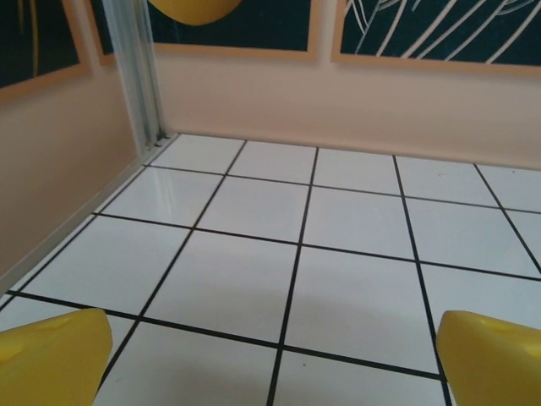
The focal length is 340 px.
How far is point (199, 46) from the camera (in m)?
0.459
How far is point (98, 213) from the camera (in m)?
0.330
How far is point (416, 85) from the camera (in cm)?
42.9
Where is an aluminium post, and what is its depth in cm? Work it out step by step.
Location: (139, 76)
Edge pixels: (121, 77), (155, 69)
Size in the image = √((155 − 121)² + (77 − 69)²) = 35 px
Real size ≈ 5.0 cm
Depth = focal length × real size ÷ size in the image = 340 × 5.0 ÷ 35 = 48.6 cm
